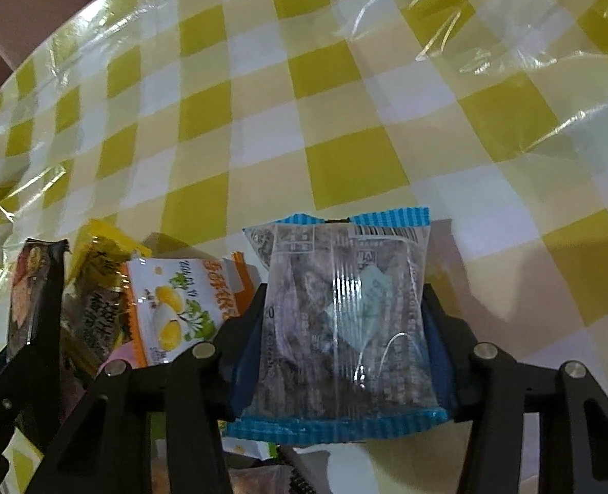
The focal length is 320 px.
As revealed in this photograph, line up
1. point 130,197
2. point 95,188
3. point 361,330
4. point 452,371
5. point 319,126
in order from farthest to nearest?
point 95,188
point 130,197
point 319,126
point 361,330
point 452,371

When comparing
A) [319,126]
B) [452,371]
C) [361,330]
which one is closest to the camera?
[452,371]

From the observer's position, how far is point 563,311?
0.360ft

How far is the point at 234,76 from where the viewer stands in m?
0.257

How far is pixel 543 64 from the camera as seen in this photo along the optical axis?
0.132 meters

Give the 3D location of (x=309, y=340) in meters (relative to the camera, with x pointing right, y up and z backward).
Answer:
(0.001, -0.029, -0.096)

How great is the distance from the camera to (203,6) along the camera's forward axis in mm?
262

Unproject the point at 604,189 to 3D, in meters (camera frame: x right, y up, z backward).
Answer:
(0.173, 0.028, -0.120)

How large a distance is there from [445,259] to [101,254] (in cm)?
19.0

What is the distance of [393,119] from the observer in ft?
0.636

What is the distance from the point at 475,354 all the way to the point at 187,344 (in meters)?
0.110

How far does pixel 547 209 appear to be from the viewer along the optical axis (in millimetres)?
134

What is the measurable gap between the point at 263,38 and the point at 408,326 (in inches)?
11.21

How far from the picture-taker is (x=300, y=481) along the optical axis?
10.8 cm

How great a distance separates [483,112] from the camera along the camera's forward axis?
0.168m

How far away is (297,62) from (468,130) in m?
0.158

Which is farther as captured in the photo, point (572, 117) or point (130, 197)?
point (130, 197)

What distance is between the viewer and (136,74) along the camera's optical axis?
0.286 m

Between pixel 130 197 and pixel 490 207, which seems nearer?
pixel 490 207

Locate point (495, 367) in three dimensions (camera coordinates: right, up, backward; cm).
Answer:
(4.8, -3.3, -6.6)

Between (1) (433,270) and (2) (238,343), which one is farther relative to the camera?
(1) (433,270)

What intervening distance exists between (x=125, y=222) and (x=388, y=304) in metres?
0.218

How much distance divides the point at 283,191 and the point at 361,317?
4.57 inches
